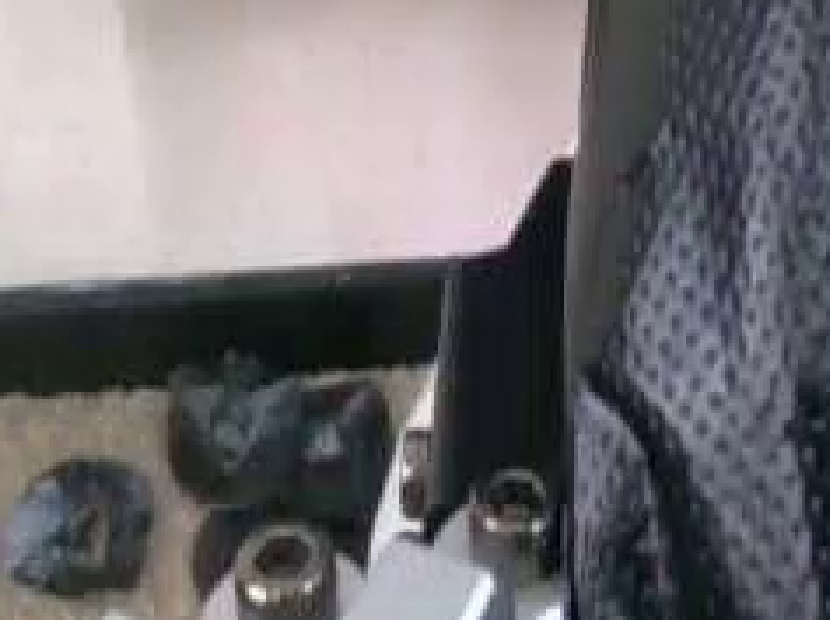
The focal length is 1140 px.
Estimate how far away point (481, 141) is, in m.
0.52
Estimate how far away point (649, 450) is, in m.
0.08
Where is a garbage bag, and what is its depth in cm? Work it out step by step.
Position in the image: (78, 530)
Edge pixels: (5, 525), (148, 525)
Size in the image = 148 - 5 = 143 px
Physical size: about 6.0 cm
Distance = focal length * physical size / size in the image = 1140 * 6.0 / 143 = 47.8 cm
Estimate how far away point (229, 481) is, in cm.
52.1
